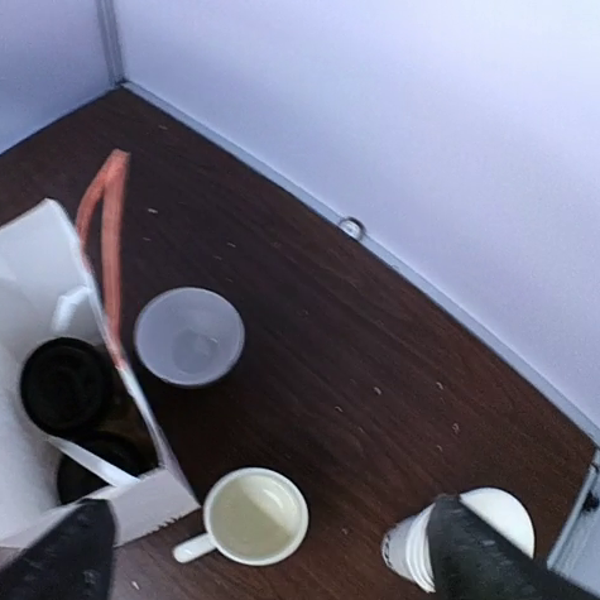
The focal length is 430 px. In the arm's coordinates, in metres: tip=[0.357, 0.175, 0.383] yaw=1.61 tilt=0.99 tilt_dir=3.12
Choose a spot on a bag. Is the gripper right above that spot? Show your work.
Bag: at (13, 289)
Spot straight below the gripper: (242, 542)
Error right in the image ≈ -0.193 m
Error up in the image ≈ 0.171 m
Image right, in the arm's axes = (cos(yaw), sin(yaw)) = (cos(1.61), sin(1.61)) = (-0.039, 0.999)
Image up, in the arm's axes = (-sin(yaw), cos(yaw)) = (-0.999, -0.039)
Move = error right * image right + error up * image up = -0.193 * (-0.039, 0.999) + 0.171 * (-0.999, -0.039) = (-0.163, -0.199) m
Target = tip + move = (0.357, 0.175) + (-0.163, -0.199) = (0.194, -0.024) m
Length of the move = sqrt((-0.163)^2 + (-0.199)^2) = 0.257 m
Lined up (within 0.02 m)? 0.257 >= 0.02, so no
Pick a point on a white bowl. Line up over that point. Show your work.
White bowl: at (190, 331)
Spot straight below the gripper: (242, 542)
Error right in the image ≈ -0.066 m
Error up in the image ≈ 0.243 m
Image right, in the arm's axes = (cos(yaw), sin(yaw)) = (cos(1.61), sin(1.61)) = (-0.039, 0.999)
Image up, in the arm's axes = (-sin(yaw), cos(yaw)) = (-0.999, -0.039)
Move = error right * image right + error up * image up = -0.066 * (-0.039, 0.999) + 0.243 * (-0.999, -0.039) = (-0.240, -0.075) m
Target = tip + move = (0.357, 0.175) + (-0.240, -0.075) = (0.117, 0.100) m
Length of the move = sqrt((-0.240)^2 + (-0.075)^2) = 0.251 m
Lined up already (within 0.02 m)? 0.251 >= 0.02, so no
